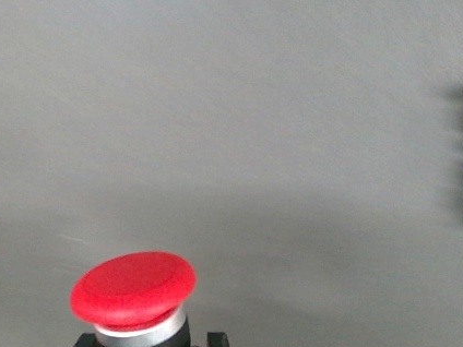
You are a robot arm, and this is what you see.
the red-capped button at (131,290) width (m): 0.04
